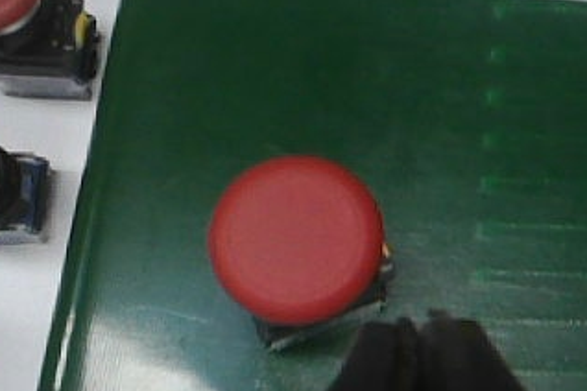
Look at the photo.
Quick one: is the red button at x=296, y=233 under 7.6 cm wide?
yes
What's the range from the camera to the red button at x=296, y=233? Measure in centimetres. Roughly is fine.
22 cm
